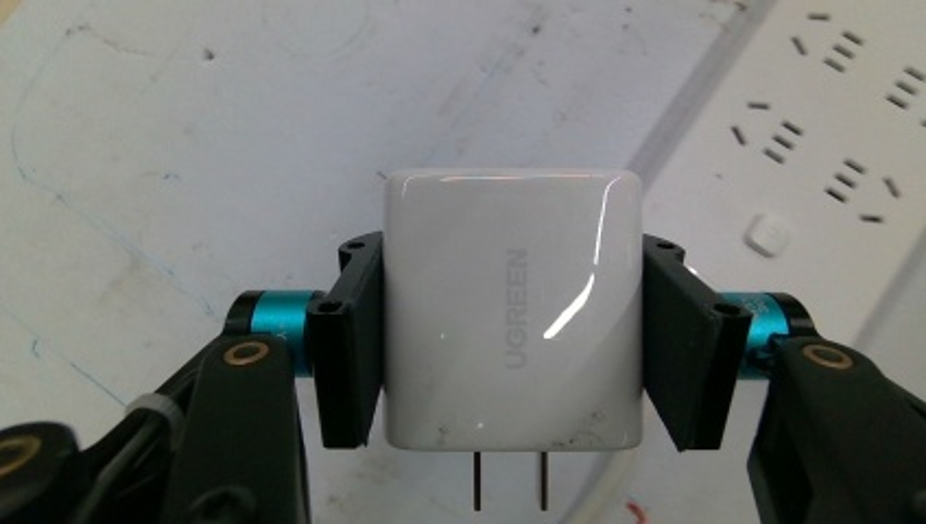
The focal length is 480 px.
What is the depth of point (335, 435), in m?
0.081
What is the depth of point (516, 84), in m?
0.207
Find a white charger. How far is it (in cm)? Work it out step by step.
Location: (512, 243)
Edge pixels: (513, 171), (513, 450)
Size in the image = 450 - 171 = 279 px
True size ~ 5.4 cm
Depth = focal length * true size / size in the image = 480 * 5.4 / 279 = 9.3 cm
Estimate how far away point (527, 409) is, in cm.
9.0
